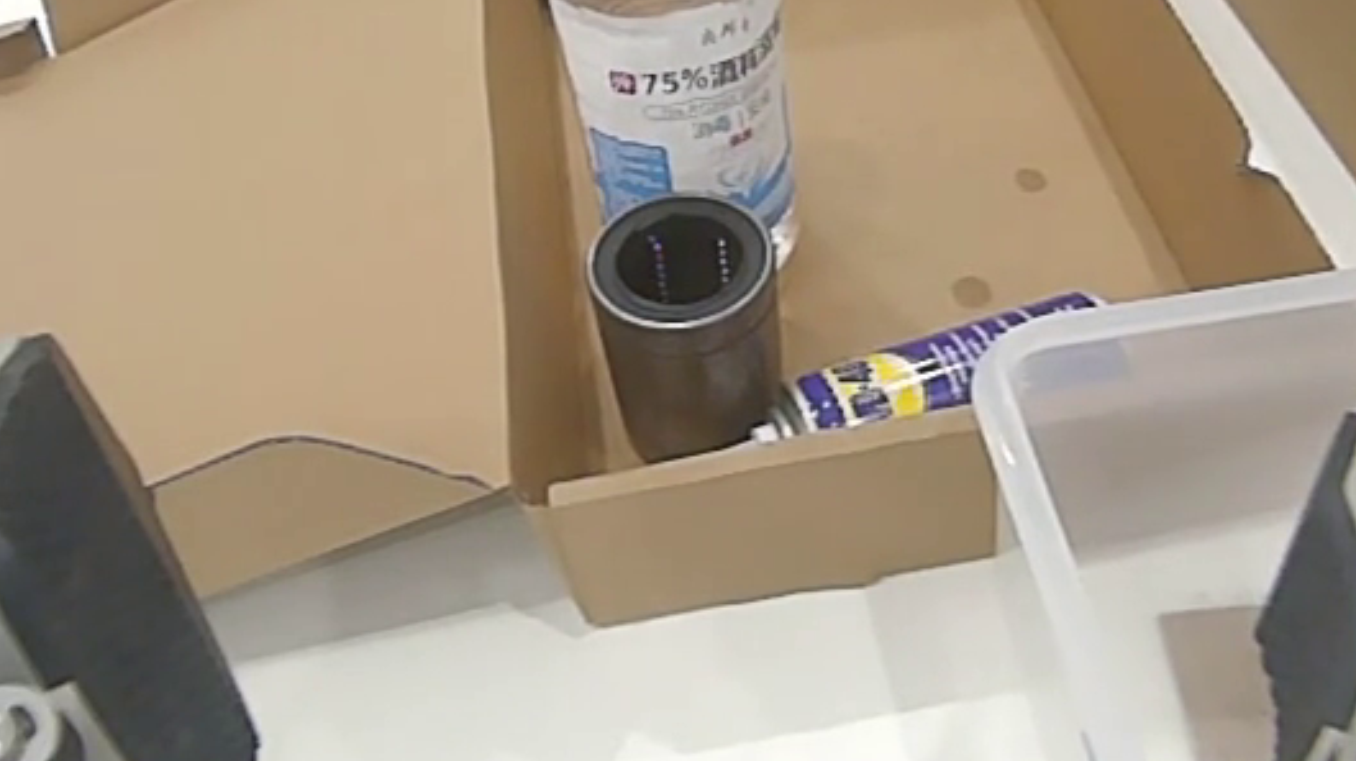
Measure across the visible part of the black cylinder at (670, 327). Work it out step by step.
Actual size: about 4.7 cm
Endpoints: (601, 341), (777, 306)
Size in pixels = sqrt((777 - 601)^2 + (341 - 306)^2) = 179 px
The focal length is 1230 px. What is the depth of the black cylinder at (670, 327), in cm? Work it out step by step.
Distance = focal length * actual size / size in pixels = 1230 * 4.7 / 179 = 32.3 cm
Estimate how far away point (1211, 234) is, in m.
0.377
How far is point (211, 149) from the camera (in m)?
0.427
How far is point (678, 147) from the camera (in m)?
0.352
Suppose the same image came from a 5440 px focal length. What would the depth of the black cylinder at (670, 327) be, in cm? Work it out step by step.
Distance = focal length * actual size / size in pixels = 5440 * 4.7 / 179 = 142.8 cm
